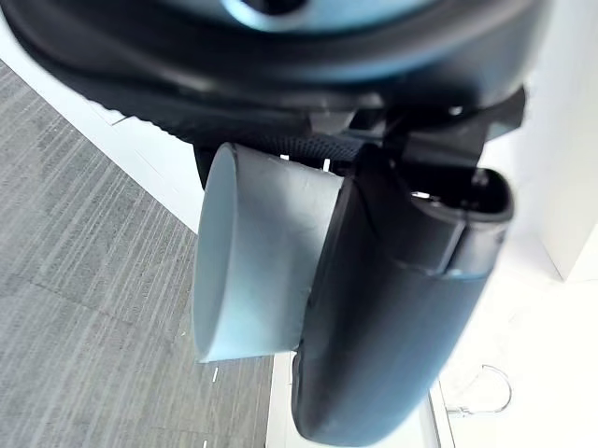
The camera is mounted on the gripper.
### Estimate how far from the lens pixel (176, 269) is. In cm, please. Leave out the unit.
99.4

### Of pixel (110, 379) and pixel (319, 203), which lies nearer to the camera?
pixel (319, 203)

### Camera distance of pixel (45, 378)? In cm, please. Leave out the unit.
60.4

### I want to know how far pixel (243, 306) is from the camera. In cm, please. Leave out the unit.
8.2

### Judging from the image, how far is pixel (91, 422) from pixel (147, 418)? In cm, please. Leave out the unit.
15.1

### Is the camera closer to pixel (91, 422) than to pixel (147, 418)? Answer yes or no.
Yes.

